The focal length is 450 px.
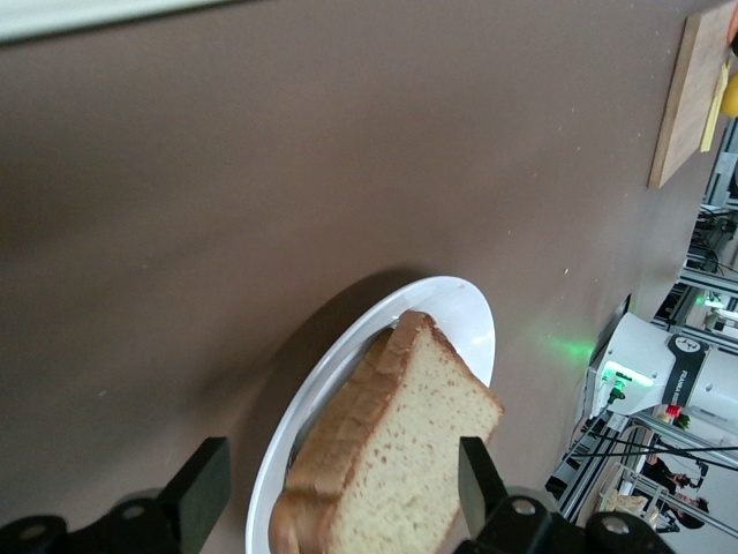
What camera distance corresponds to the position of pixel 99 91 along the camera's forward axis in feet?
0.446

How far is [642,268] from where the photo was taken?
82.9cm

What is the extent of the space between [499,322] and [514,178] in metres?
0.134

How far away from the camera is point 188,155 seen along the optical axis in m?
0.161

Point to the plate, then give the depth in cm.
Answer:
(456, 319), 30.3 cm

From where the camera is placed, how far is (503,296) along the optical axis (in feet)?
1.307

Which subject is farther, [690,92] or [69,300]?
[690,92]

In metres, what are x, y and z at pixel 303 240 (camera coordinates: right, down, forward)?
(-0.032, -0.019, 0.211)

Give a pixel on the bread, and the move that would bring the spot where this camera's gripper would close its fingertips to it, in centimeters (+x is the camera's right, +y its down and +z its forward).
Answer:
(405, 449), offset (2.8, 2.8, 7.6)

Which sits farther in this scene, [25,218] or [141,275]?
[141,275]

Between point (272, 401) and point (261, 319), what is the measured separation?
47 millimetres

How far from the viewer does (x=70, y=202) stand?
13.9 cm

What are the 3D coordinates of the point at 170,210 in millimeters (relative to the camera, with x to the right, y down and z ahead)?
(-74, -26, 162)

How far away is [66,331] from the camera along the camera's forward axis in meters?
0.148

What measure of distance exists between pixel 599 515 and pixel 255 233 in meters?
0.154

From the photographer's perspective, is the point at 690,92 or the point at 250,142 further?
the point at 690,92

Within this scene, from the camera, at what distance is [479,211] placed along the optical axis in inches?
12.73

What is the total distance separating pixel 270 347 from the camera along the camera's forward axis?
21.4 cm

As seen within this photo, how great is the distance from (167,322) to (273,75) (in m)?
0.106
